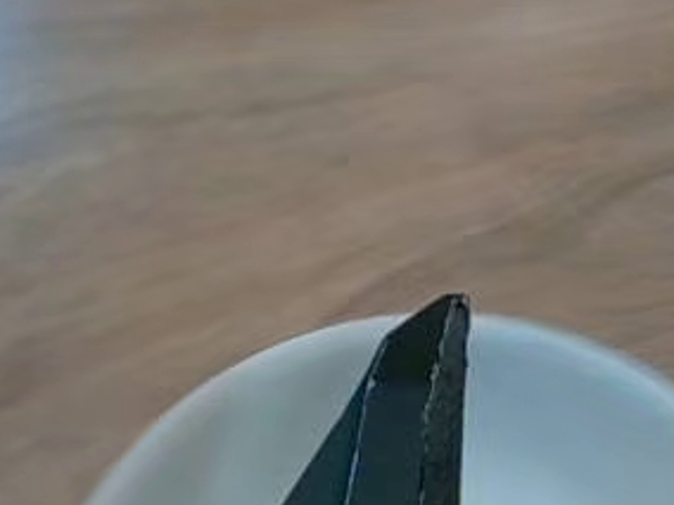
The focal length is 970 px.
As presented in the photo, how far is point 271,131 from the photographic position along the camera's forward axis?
0.374 metres

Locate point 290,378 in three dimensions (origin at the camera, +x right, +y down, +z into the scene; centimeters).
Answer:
(-1.1, 3.2, 25.4)

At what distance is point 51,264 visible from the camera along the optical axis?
1.042ft

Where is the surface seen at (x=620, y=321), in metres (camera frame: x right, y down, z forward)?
(0.094, 0.023, 0.315)

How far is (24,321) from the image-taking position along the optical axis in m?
0.301

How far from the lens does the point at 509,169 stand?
1.213 feet

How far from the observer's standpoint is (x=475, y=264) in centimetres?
33.0

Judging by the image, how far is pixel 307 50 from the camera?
0.416 m

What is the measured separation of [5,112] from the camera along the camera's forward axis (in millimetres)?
369

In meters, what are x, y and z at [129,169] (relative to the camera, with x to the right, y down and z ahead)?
(-0.070, -0.029, 0.351)

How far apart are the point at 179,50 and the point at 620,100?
18.9 cm

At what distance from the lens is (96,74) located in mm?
390

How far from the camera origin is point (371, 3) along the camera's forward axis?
1.485 ft

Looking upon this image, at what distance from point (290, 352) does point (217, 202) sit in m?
0.102

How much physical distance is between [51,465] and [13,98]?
16.2cm

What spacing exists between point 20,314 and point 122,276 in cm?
3.1

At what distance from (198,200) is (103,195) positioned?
0.031 m

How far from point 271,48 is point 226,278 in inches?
5.31
